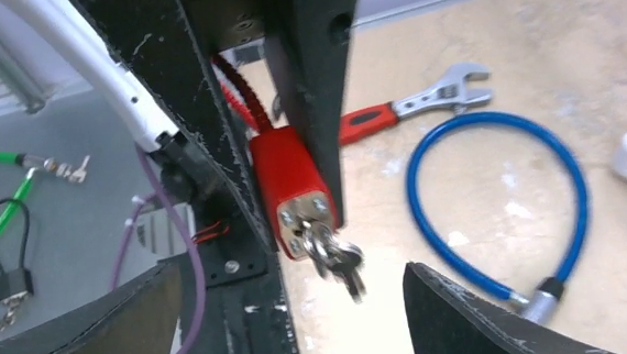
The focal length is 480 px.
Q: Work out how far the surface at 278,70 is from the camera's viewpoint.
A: 16.0 cm
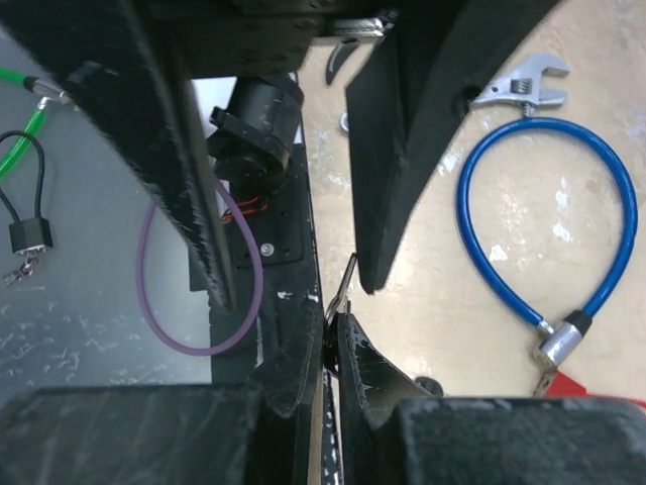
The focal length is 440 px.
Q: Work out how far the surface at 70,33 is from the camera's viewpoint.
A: 7.0 cm
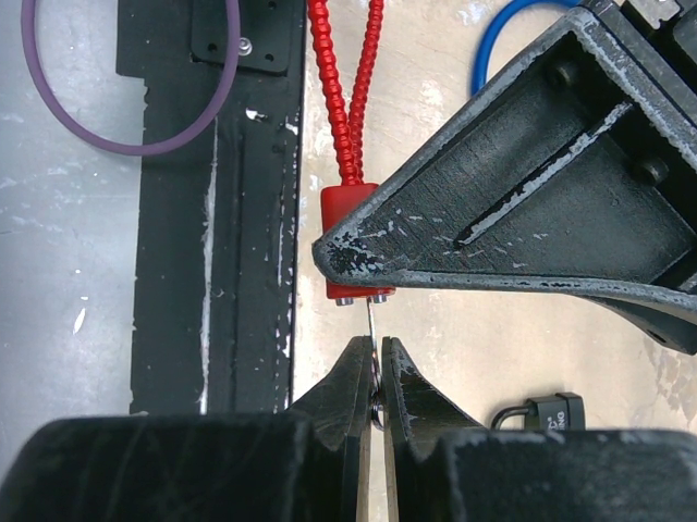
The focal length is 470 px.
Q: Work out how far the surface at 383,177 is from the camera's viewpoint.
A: 39.2 cm
